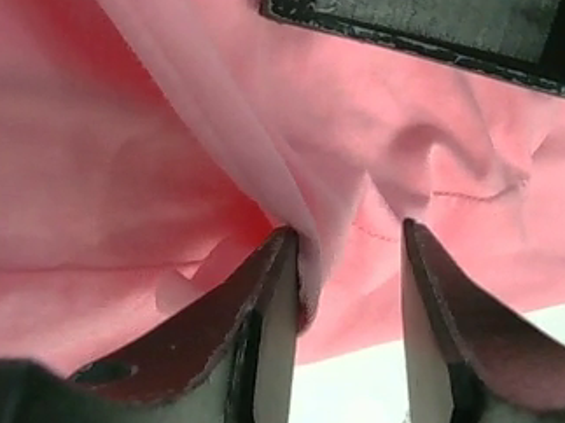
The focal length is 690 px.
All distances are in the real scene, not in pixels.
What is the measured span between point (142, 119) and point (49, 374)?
12.7 cm

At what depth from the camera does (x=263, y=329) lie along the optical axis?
0.306ft

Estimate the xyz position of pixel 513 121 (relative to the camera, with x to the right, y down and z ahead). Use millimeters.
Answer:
(79, -31, 227)

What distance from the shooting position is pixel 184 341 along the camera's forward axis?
8.6 centimetres

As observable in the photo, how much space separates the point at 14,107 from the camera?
5.74 inches

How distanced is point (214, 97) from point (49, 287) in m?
0.06

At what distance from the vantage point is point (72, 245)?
0.16 meters

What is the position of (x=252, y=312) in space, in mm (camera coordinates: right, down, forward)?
(-4, 13, 95)

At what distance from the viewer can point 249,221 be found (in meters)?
0.18

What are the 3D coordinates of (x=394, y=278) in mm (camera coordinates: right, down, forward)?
(37, 22, 226)

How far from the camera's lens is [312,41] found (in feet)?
0.59

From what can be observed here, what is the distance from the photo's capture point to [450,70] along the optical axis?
0.21 metres

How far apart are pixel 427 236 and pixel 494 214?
113 mm

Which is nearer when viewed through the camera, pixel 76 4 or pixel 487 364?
pixel 487 364

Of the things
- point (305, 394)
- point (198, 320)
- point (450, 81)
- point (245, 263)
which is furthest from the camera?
point (305, 394)

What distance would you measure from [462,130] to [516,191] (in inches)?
1.61

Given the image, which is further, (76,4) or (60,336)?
(60,336)

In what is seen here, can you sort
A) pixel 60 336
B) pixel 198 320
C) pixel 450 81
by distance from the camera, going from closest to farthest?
pixel 198 320, pixel 60 336, pixel 450 81

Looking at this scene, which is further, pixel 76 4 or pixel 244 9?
pixel 244 9

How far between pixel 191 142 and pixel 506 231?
13.1cm

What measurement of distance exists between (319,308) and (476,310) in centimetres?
11.9

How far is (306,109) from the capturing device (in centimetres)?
18.5

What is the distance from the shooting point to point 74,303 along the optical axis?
163 mm
